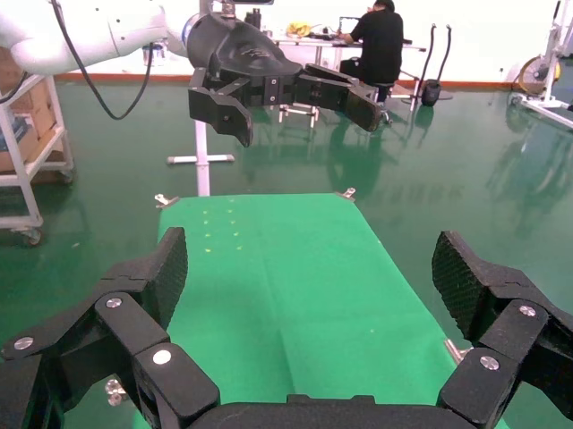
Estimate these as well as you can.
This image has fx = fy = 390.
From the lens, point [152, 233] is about 216.3 centimeters away.
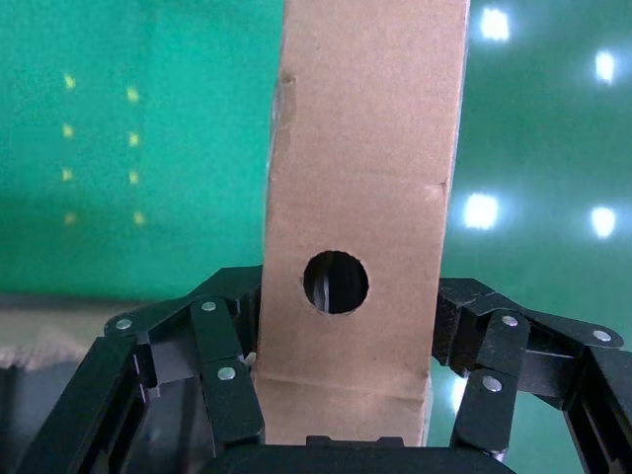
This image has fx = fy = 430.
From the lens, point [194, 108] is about 54.7 centimeters away.
